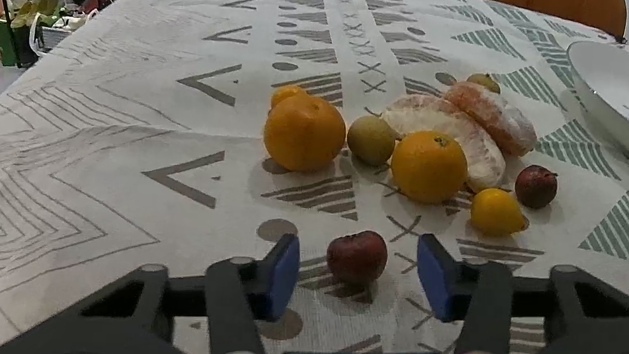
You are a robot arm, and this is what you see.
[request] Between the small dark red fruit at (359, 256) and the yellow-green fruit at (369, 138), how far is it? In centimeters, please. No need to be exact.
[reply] The segment joining the yellow-green fruit at (369, 138) and the small dark red fruit at (359, 256) has a length of 8 cm.
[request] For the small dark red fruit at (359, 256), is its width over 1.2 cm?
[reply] Yes
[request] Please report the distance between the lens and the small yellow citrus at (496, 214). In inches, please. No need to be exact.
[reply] The estimated depth of the small yellow citrus at (496, 214) from the camera is 7 in.
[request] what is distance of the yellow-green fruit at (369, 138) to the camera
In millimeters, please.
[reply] The camera sees the yellow-green fruit at (369, 138) at a depth of 216 mm.
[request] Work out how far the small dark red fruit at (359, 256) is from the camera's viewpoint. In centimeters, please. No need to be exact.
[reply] The small dark red fruit at (359, 256) sits 15 cm from the camera.
